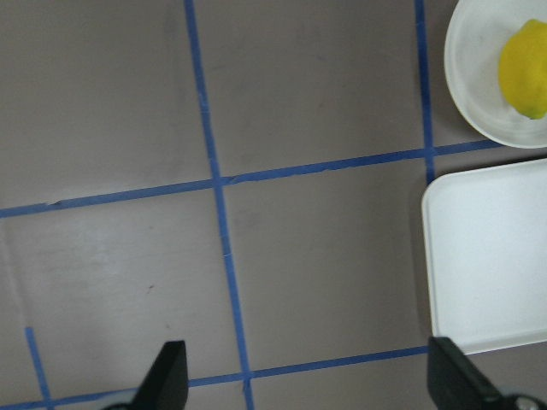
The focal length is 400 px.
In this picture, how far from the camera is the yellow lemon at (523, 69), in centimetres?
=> 39
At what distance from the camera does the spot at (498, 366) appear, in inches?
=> 19
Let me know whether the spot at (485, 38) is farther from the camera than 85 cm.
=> no
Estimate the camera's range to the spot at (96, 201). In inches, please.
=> 17
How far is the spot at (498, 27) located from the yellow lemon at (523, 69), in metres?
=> 0.06
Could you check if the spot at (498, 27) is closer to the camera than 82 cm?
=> yes
